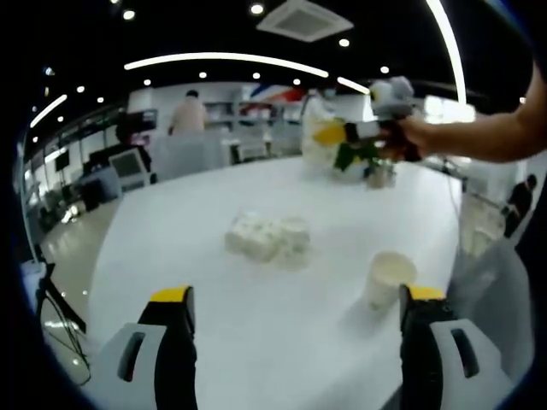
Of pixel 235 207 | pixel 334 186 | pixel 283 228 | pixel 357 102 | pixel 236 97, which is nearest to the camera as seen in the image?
pixel 283 228

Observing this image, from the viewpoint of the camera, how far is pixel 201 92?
3.788 meters

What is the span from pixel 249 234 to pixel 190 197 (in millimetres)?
446

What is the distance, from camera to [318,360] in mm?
177

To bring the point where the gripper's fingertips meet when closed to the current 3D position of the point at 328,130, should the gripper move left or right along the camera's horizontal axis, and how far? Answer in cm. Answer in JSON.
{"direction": "right", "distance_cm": 5.7}

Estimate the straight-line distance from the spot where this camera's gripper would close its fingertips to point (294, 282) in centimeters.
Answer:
20.1

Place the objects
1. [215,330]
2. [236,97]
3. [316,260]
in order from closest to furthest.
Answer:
[215,330], [316,260], [236,97]

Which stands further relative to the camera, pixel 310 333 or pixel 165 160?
pixel 165 160

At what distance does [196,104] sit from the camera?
5.940 ft

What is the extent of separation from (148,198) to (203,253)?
1.843ft

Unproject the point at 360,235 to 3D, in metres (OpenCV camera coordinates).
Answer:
(0.177, 0.065, 0.446)

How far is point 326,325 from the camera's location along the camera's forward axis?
228 millimetres

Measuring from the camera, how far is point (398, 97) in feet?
0.702

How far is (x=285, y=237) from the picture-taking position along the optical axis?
12.52 inches

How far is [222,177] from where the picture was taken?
35.55 inches

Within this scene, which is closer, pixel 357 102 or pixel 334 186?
pixel 334 186

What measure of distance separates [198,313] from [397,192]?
2.850ft

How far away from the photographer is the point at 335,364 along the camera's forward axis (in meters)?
0.168

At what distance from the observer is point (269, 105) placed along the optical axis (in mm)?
5094

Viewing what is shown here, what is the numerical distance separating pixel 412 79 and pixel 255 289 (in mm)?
5376

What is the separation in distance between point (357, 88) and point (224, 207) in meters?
6.242

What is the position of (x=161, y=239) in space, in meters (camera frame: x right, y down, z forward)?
(-0.348, 0.079, 0.393)

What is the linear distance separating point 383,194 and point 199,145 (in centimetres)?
104.3

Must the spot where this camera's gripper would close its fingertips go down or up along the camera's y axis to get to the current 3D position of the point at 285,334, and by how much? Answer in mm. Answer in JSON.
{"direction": "down", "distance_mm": 126}

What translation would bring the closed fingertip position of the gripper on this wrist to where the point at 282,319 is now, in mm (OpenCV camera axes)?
(-11, 114, 114)

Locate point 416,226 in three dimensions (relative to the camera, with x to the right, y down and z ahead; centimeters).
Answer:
(39.9, 5.3, 48.2)
